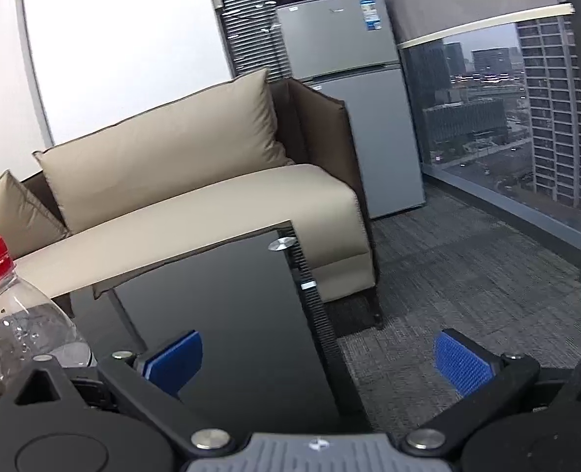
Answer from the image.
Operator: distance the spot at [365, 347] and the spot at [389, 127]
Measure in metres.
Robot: 1.047
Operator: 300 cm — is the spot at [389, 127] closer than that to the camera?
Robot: Yep
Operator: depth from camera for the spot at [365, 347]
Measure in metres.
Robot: 0.954
